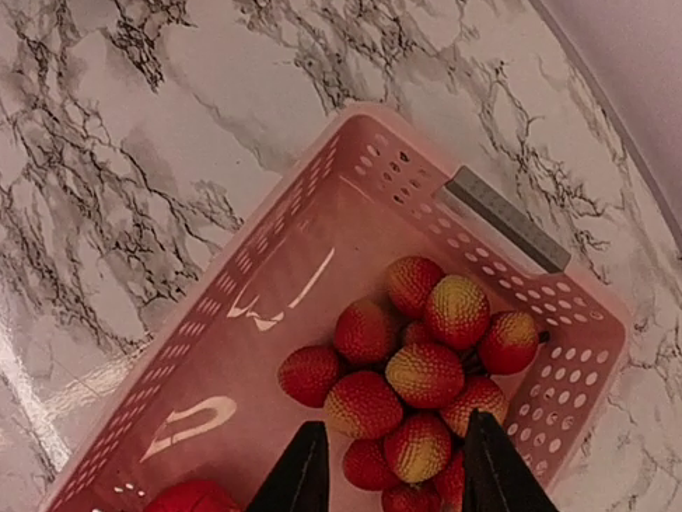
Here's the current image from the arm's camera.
the depth at the red-yellow fruit? Report lengths in centimetres. Round it. Tell me briefly.
Answer:
Maybe 23 cm.
How wide is the red-yellow fruit where the fingers would close on it? Report lengths in centimetres. Round it. Tell me briefly.
Answer:
It measures about 4 cm.
Estimate the distance between the camera and the pink basket. Report lengths in centimetres. Round it. Tell me briefly.
Answer:
Its depth is about 28 cm.
Not the pixel distance, the real one: how far is the red-yellow fruit located at (x=426, y=373) from the pink basket located at (x=371, y=164)? Report lengths in centimetres. Round it. Tell me briefly.
Answer:
It's about 12 cm.
